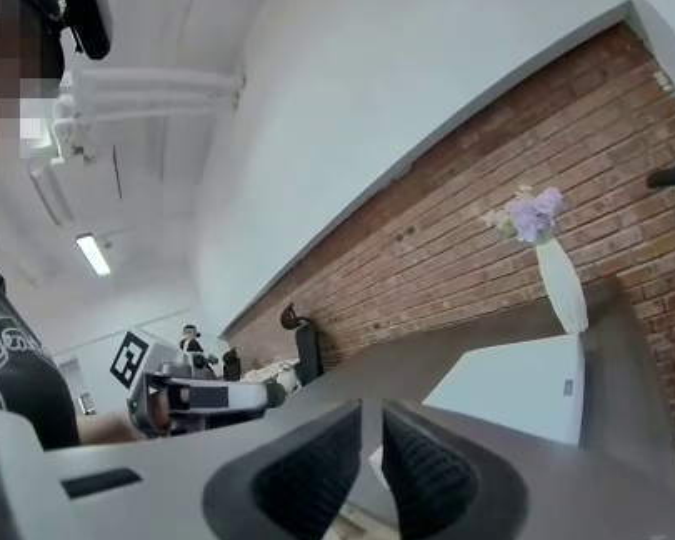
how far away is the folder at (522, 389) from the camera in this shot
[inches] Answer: 11
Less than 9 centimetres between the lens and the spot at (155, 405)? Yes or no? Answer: No
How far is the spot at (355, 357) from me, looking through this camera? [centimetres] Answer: 129
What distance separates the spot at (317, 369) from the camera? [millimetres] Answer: 1569
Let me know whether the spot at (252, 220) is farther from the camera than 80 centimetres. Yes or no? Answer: Yes
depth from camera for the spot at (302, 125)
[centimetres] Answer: 125
